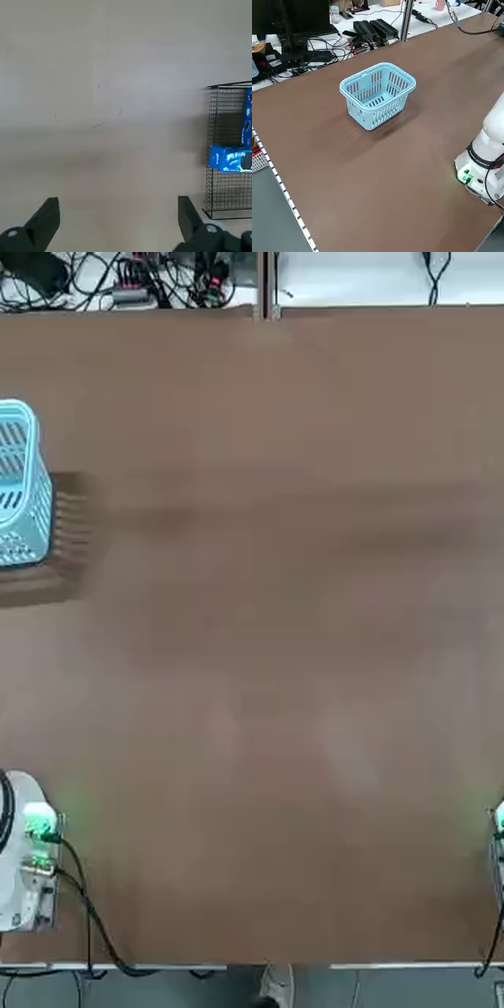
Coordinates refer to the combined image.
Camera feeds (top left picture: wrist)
I want to know how far the shelves at 236,199 is from the camera. [millimetres] 641 millimeters
what is distance of the spot at pixel 147,245 to the camera
[millimetres] 656 millimeters
Looking at this photo, what's the depth of the spot at pixel 43,19 (millimetres)? 574 millimeters
